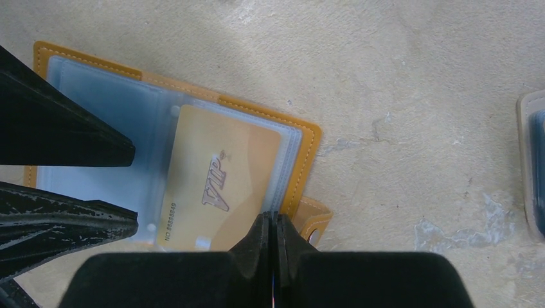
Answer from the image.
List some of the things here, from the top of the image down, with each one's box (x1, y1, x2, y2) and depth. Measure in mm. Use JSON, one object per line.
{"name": "tan leather wallet", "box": [24, 42, 333, 244], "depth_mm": 161}
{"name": "gold VIP card", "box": [156, 105, 281, 251], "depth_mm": 154}

